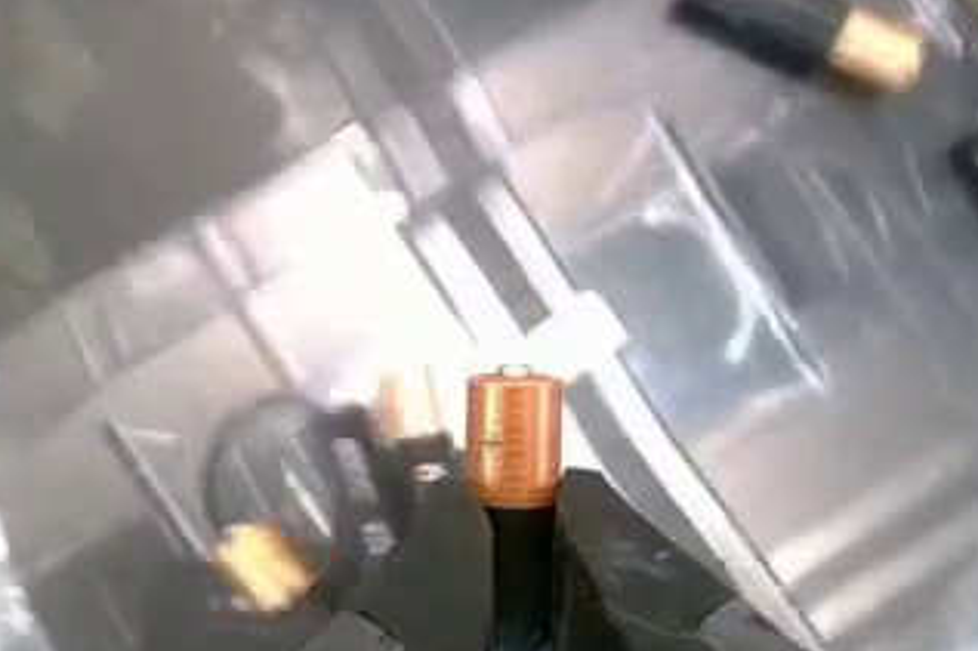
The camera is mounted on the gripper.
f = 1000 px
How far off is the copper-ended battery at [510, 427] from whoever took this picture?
99mm from the camera.

